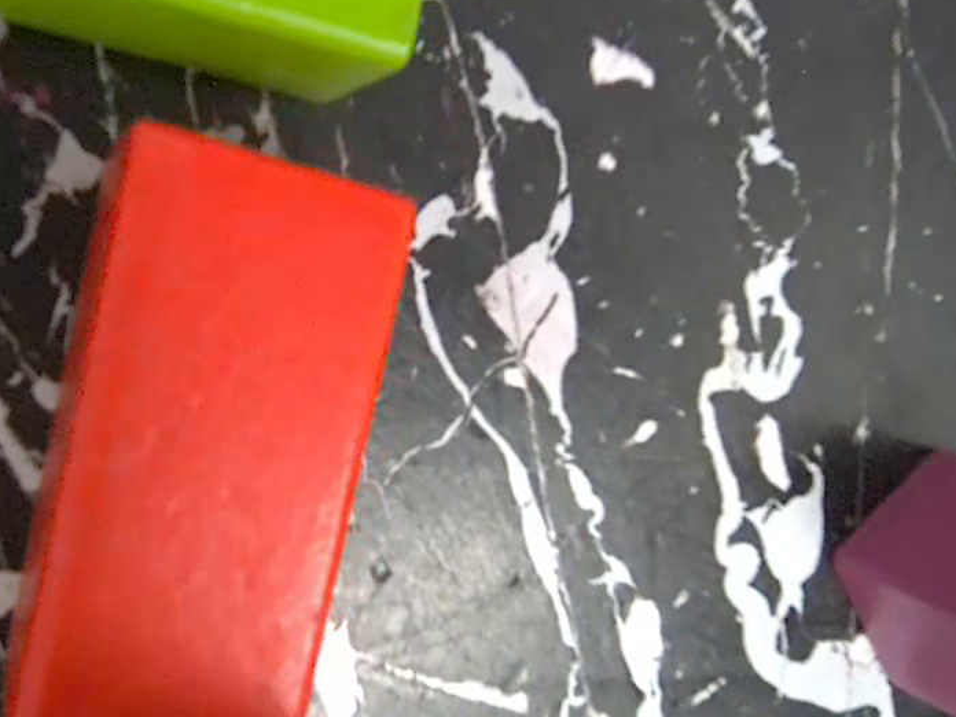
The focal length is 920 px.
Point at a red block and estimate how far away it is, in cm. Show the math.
Location: (249, 258)
Opposite edges: (52, 443), (349, 510)
Span in the image = sqrt((349 - 52)^2 + (510 - 443)^2) = 304 px
True span ≈ 2.8 cm
Depth = focal length * true span / span in the image = 920 * 2.8 / 304 = 8.5 cm
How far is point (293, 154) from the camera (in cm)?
11.5
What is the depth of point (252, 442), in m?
0.086
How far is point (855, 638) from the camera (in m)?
0.156
